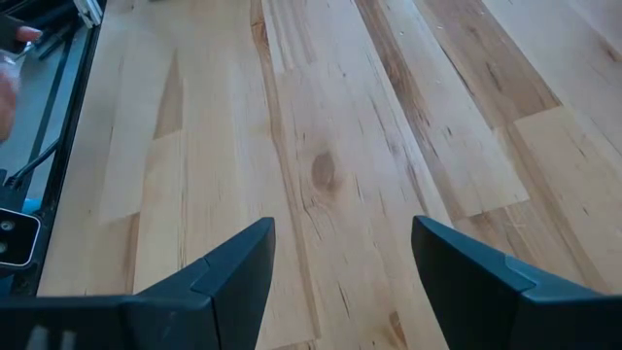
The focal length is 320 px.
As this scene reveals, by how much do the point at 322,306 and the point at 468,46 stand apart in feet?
0.688

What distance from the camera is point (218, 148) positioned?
26.1 cm

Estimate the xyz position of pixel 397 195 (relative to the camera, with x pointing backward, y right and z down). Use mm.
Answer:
(-197, 52, 12)

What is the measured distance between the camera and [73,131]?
33.8cm

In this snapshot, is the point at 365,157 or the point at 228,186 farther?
the point at 228,186

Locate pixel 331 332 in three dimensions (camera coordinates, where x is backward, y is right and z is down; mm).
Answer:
(-173, 9, 87)

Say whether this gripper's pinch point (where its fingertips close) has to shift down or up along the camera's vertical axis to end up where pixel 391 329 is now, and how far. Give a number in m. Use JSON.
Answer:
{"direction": "down", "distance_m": 0.062}

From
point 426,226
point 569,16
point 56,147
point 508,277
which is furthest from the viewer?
point 56,147

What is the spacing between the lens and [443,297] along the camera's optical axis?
84 millimetres

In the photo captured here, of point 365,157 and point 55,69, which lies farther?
point 55,69

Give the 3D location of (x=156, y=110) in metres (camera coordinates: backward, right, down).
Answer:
(-0.309, -0.156, -0.065)

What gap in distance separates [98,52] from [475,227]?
470mm

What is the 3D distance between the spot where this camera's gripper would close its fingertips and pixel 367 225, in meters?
0.089

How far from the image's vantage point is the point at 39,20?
505 mm

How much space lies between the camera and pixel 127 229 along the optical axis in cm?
25.2

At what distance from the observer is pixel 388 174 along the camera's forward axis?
0.205 metres

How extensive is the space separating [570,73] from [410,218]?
13.9cm

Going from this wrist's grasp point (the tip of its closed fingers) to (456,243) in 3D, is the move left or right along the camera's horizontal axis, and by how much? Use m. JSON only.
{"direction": "right", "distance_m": 0.026}

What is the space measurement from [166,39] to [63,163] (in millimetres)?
174

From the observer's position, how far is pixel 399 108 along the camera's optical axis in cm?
22.5

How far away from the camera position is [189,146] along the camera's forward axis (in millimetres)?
273

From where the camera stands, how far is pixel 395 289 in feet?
0.570

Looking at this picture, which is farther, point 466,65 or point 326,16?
point 326,16

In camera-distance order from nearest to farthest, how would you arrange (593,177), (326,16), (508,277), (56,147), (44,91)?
(508,277)
(593,177)
(326,16)
(56,147)
(44,91)

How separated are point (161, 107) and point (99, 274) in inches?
6.28

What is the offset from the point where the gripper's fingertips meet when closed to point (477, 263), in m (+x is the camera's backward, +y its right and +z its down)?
(0.039, 0.026, 0.001)

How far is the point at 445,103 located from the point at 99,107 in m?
0.352
